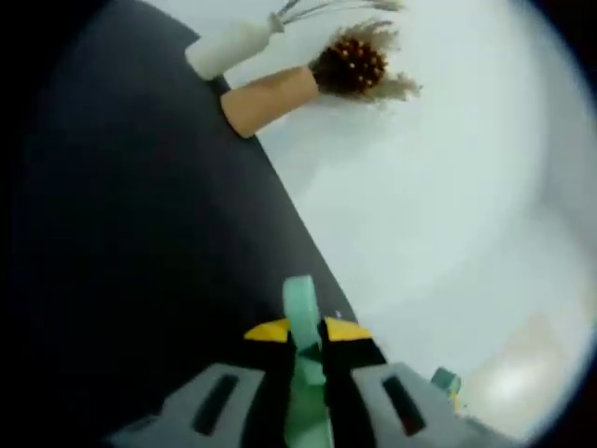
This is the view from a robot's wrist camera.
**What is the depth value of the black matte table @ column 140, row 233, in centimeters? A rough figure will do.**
7

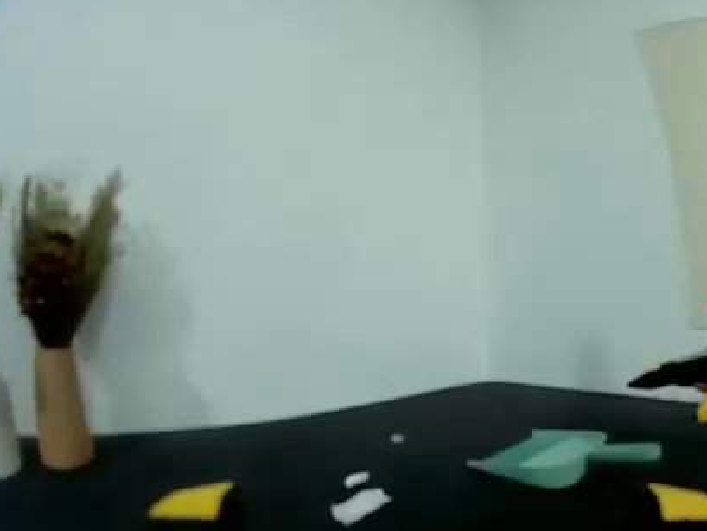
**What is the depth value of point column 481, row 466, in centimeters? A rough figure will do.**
33

